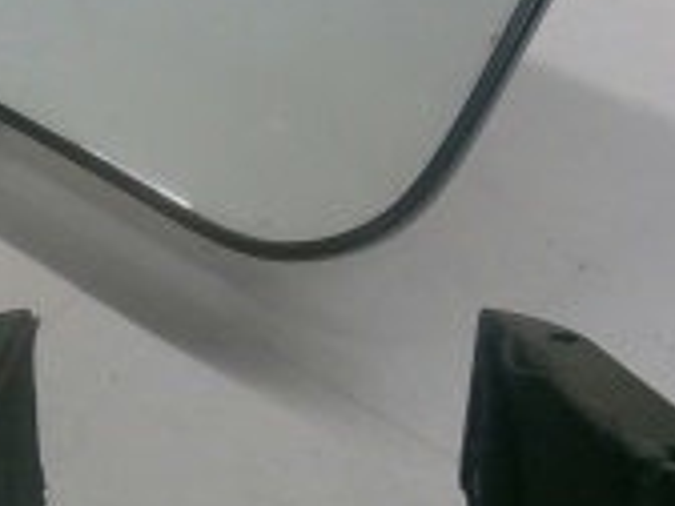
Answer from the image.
**Question:** Pixel [604, 467] further away than pixel [34, 134]? (yes/no)
**Answer:** No

**Question:** Which is nearer in depth, pixel [319, 238] or pixel [588, 50]?
**Answer:** Pixel [319, 238]

**Question:** What is the direct line distance between pixel [34, 134] and pixel [588, 50]? Measure in centimetres.
**Answer:** 18.9 cm

**Question:** how far away is pixel [319, 238] from pixel [259, 146]
Measure in centimetres.
**Answer:** 2.0 cm

